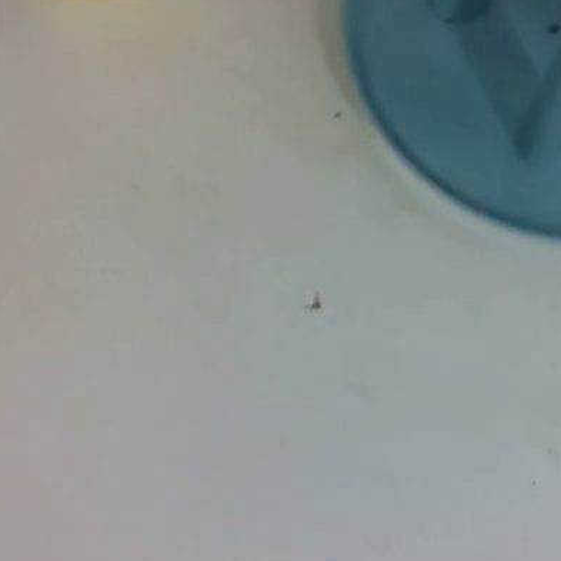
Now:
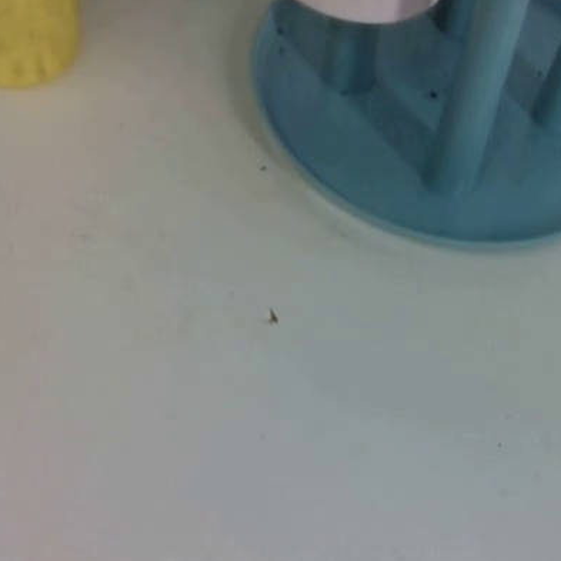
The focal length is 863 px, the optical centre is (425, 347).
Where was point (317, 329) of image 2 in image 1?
[364, 319]
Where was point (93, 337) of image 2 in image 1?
[129, 303]
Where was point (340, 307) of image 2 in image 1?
[393, 296]
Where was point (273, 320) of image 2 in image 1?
[315, 306]
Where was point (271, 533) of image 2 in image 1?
[278, 545]
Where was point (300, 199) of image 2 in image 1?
[372, 156]
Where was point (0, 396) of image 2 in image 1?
[30, 358]
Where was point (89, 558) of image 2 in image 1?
[95, 545]
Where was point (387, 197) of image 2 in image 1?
[471, 163]
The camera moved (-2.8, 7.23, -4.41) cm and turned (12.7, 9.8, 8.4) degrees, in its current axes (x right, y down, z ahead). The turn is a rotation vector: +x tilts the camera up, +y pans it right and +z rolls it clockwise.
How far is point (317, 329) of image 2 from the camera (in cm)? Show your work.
In image 1: (364, 319)
Lens distortion: small
With the camera's turn undone = (364, 319) rotated by (-12.7, -9.8, -8.4) degrees = (220, 535)
Parallax in y = 535 − 329 = 206 px
Pixels from centre = 535 − 347 = 188 px
Depth = (focal length × move down − pixels from centre × move ahead) ÷ parallax = (863 × 7.23 − 188 × (-4.41)) ÷ 206 = (6239.49 − (-829.08)) ÷ 206 = 7068.57 ÷ 206 = 34.3 cm
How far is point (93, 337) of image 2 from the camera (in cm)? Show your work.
In image 1: (129, 303)
Lens distortion: small
With the camera's turn undone = (129, 303) rotated by (-12.7, -9.8, -8.4) degrees = (-45, 560)
Parallax in y = 560 − 337 = 223 px
Pixels from centre = 560 − 347 = 213 px
Depth = (focal length × move down − pixels from centre × move ahead) ÷ parallax = (863 × 7.23 − 213 × (-4.41)) ÷ 223 = (6239.49 − (-939.33)) ÷ 223 = 7178.82 ÷ 223 = 32.2 cm
